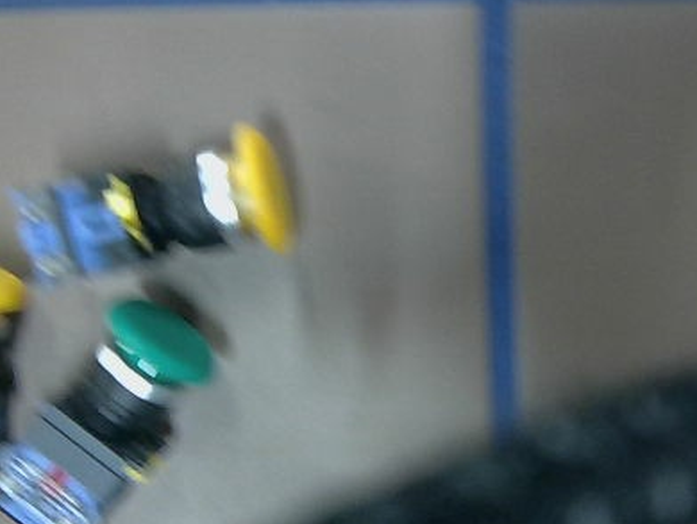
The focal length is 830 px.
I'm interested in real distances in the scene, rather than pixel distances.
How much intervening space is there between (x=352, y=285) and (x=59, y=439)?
0.106 m

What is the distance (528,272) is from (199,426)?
126 millimetres

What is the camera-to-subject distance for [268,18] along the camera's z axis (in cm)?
28.0

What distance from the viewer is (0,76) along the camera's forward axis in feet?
0.948

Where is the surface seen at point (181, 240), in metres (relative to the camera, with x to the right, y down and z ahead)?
(-0.051, -0.006, 0.262)

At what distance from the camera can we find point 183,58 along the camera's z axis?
0.284 meters

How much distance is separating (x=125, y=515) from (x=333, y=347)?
0.097m

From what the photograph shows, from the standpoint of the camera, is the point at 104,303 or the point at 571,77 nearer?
the point at 571,77

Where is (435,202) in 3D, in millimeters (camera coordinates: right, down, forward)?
(29, -20, 279)

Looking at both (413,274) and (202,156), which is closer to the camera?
(202,156)

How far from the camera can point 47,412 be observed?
0.268 meters

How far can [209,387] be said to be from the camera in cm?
29.1

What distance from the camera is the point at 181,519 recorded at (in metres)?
0.294

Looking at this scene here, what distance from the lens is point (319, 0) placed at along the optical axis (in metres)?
0.278

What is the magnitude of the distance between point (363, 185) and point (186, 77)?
0.068 meters

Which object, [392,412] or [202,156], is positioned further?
[392,412]

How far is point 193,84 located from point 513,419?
156 millimetres

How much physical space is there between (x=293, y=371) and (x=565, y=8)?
0.492ft

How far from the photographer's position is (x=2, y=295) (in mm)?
273

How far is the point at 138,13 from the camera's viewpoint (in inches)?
11.18

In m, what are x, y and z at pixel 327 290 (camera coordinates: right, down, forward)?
(-0.007, 0.010, 0.284)
